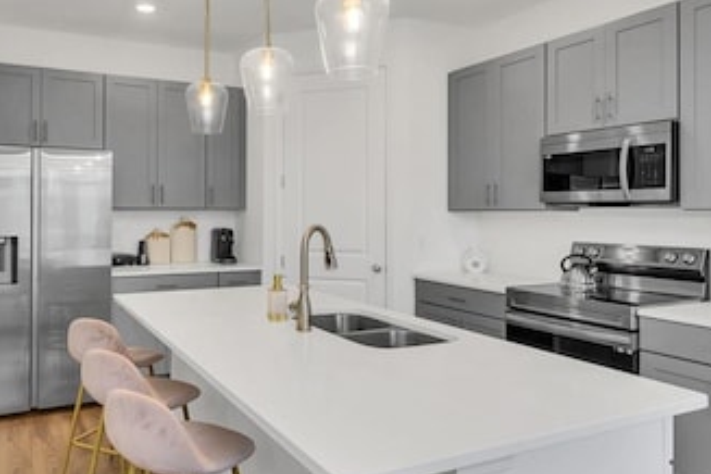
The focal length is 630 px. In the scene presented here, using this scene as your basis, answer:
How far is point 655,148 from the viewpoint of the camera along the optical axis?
330 centimetres

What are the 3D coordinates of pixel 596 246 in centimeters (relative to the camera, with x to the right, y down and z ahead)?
(140, 5, 389)

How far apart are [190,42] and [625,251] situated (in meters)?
3.49

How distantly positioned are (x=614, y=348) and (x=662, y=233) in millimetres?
866

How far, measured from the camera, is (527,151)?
159 inches

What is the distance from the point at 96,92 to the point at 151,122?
466 millimetres

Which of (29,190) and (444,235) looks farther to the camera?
(444,235)

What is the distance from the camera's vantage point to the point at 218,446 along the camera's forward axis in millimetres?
1848

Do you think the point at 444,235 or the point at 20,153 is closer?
the point at 20,153

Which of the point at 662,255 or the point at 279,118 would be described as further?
the point at 279,118

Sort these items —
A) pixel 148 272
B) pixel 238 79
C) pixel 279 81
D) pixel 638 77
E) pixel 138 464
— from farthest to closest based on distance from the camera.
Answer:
pixel 238 79
pixel 148 272
pixel 638 77
pixel 279 81
pixel 138 464

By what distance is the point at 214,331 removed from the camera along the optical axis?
226cm

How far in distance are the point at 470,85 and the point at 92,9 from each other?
2.65 metres

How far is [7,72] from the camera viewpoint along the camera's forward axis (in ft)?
13.8

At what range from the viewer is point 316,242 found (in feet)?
15.2

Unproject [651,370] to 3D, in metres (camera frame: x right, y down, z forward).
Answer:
(1.30, 0.59, 2.99)

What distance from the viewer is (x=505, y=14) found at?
14.6 feet

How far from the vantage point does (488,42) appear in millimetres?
4689

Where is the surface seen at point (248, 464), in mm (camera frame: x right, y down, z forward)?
(-396, 822, 2276)

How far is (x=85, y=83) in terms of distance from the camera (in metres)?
4.52

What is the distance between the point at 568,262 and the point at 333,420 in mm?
2972

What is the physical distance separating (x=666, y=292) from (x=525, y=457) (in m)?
2.43

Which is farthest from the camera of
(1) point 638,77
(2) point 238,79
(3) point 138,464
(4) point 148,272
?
(2) point 238,79
